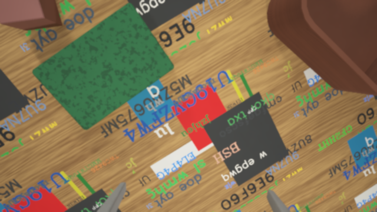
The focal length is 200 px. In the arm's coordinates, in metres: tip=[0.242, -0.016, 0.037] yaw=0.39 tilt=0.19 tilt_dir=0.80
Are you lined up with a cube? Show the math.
Cube: pixel (29, 14)
Spot straight below the gripper: (178, 133)
Offset right in the image ≈ -0.132 m
Offset up in the image ≈ 0.116 m
Image right, in the arm's axes = (cos(yaw), sin(yaw)) = (cos(0.39), sin(0.39)) = (0.925, 0.380)
Image up, in the arm's axes = (-sin(yaw), cos(yaw)) = (-0.380, 0.925)
Move = offset right × image right + offset up × image up = -0.132 × (0.925, 0.380) + 0.116 × (-0.380, 0.925) = (-0.166, 0.057) m
Goal = tip + move = (0.242, -0.016) + (-0.166, 0.057) = (0.076, 0.041) m
Distance to move = √((-0.166)² + 0.057²) = 0.176 m
Lined up (within 0.02 m)? 0.176 ≥ 0.02, so no
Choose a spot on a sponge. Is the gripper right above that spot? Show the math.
Sponge: pixel (105, 67)
Spot straight below the gripper: (178, 133)
Offset right in the image ≈ -0.076 m
Offset up in the image ≈ 0.076 m
Image right, in the arm's axes = (cos(yaw), sin(yaw)) = (cos(0.39), sin(0.39)) = (0.925, 0.380)
Image up, in the arm's axes = (-sin(yaw), cos(yaw)) = (-0.380, 0.925)
Move = offset right × image right + offset up × image up = -0.076 × (0.925, 0.380) + 0.076 × (-0.380, 0.925) = (-0.099, 0.041) m
Goal = tip + move = (0.242, -0.016) + (-0.099, 0.041) = (0.143, 0.025) m
Distance to move = √((-0.099)² + 0.041²) = 0.107 m
Lined up (within 0.02 m)? 0.107 ≥ 0.02, so no
